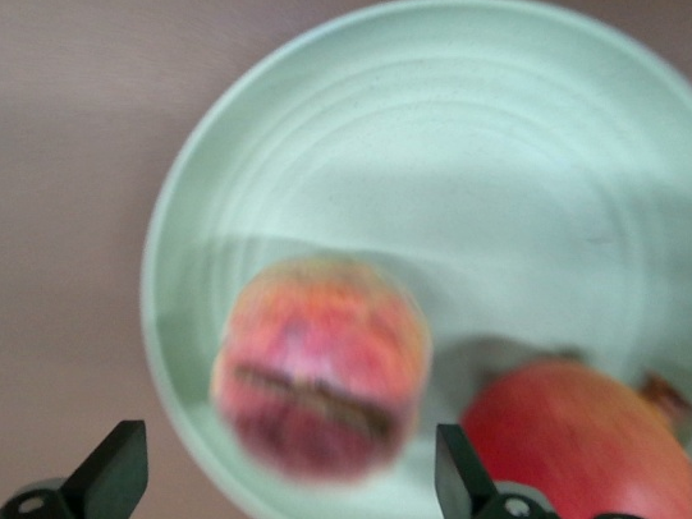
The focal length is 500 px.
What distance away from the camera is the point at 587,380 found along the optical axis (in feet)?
0.596

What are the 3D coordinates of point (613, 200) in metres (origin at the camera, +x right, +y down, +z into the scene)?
(0.104, -0.023, 0.195)

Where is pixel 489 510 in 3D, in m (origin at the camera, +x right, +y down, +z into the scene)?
(0.030, 0.053, 0.105)

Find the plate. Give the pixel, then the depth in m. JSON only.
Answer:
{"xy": [453, 127], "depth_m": 0.192}

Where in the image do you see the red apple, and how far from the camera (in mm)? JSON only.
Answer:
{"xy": [582, 450], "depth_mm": 161}

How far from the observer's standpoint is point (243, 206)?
0.646 feet

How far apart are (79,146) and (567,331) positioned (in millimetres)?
217

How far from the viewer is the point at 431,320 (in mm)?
210

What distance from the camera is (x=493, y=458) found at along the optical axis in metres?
0.174

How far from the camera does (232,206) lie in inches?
7.70

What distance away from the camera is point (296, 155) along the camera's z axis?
7.65 inches

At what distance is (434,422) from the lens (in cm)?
22.0

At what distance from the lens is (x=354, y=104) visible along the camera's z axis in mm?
191

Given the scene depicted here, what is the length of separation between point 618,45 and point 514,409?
139 millimetres

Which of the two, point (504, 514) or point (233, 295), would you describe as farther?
point (233, 295)

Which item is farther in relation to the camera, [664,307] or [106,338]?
[106,338]

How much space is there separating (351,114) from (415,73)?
2.9 centimetres

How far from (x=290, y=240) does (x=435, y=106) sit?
0.254 ft
